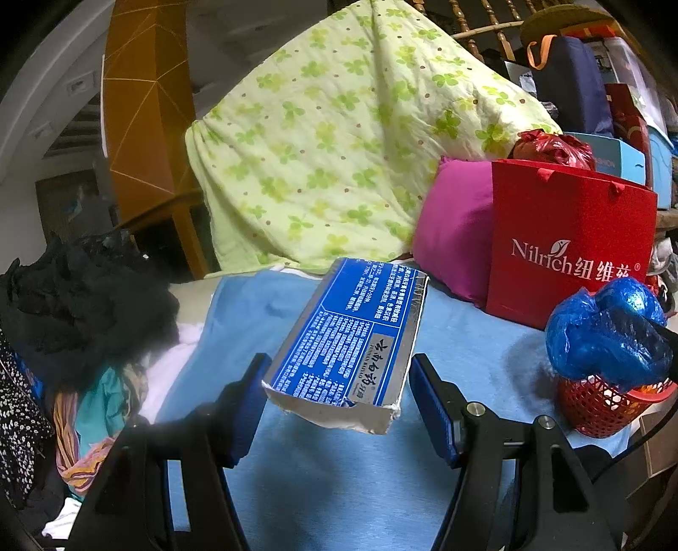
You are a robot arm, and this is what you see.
Can you tell whether the blue carton is broader than 1 inch?
1: No
2: Yes
2
Which one is less deep in the scene, the blue carton or the blue bedsheet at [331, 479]?
1: the blue carton
2: the blue bedsheet
1
